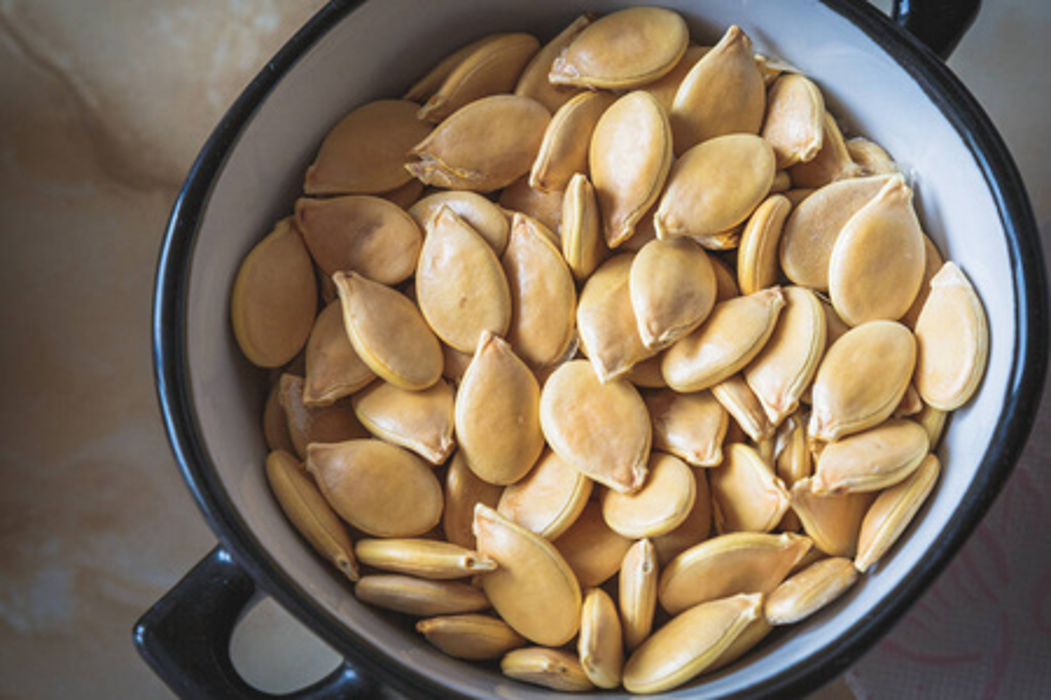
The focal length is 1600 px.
From where the picture was taken, the pumpkin seed at (629,162) is about 20 centimeters away.
The estimated depth of the single pumpkin seed at (498,414) from the camera is 20 centimeters.
The direct distance between the single pumpkin seed at (498,414) and the pumpkin seed at (629,162) works out to 4 centimeters.
The surface at (841,523) appears at a camera distance of 20 centimeters.
Along the camera's viewing axis, the surface at (50,57) is 26 centimeters out.
